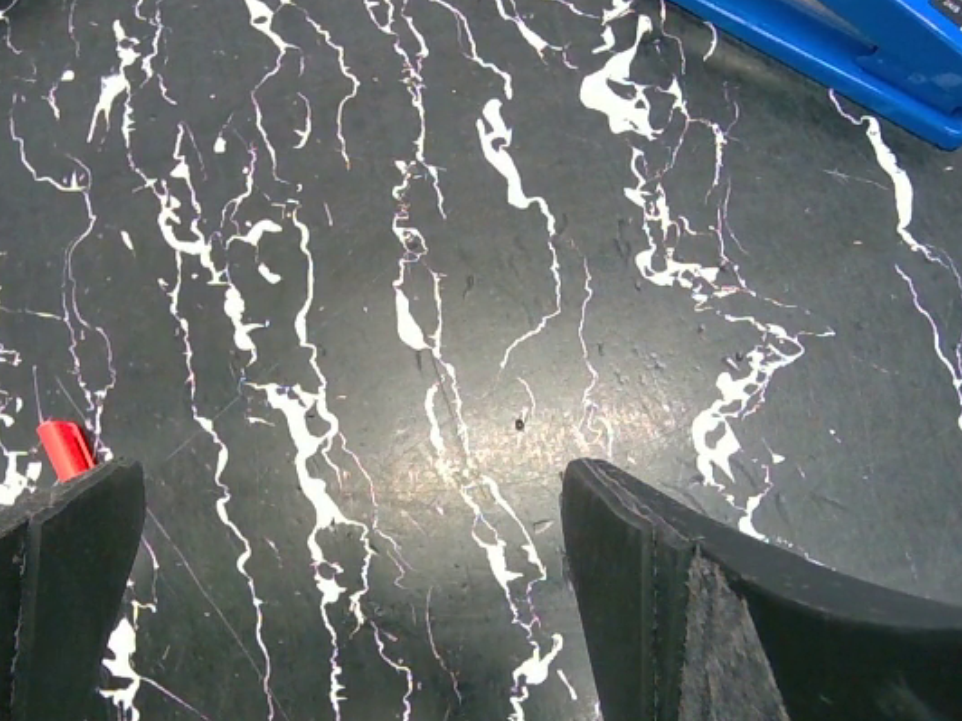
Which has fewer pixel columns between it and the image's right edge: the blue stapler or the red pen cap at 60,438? The blue stapler
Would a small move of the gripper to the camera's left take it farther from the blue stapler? Yes
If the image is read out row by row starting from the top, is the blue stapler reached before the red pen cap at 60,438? Yes
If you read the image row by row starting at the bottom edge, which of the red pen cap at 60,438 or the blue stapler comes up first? The red pen cap
